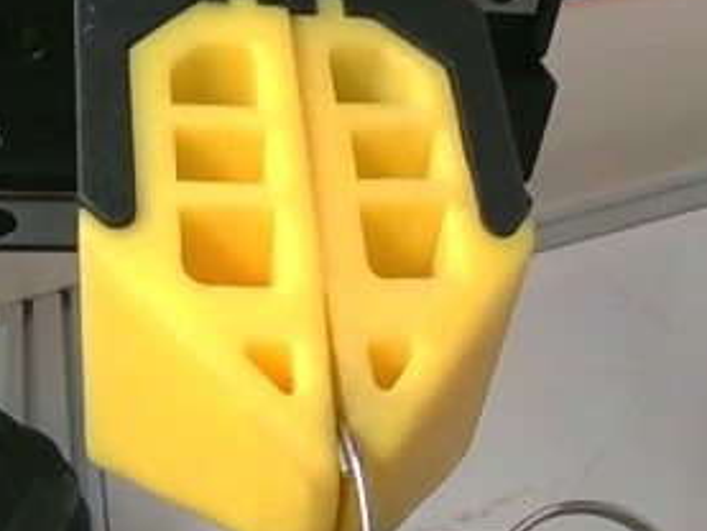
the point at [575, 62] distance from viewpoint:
75.5 cm
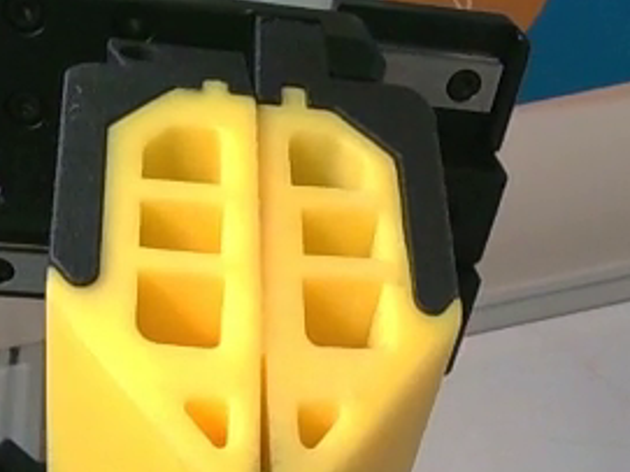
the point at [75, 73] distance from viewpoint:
12.6 cm
